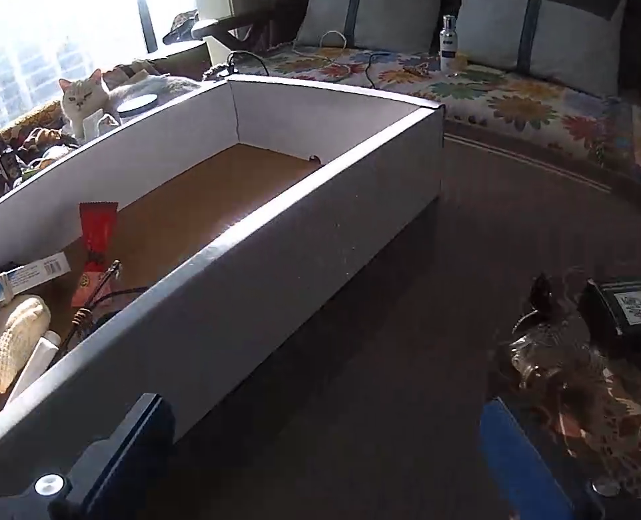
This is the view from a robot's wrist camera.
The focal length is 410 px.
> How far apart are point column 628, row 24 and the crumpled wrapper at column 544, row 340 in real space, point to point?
about 1280 millimetres
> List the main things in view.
Cat, open box, red packet, cables, cushions, floral fabric, clear plastic, bottle
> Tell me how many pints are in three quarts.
Six pints
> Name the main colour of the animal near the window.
White
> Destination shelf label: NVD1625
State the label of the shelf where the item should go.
The item should go to the shelf labelled NVD1625.
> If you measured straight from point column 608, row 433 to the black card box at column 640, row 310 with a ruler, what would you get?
about 94 millimetres
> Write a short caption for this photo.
A cat resting behind an open box
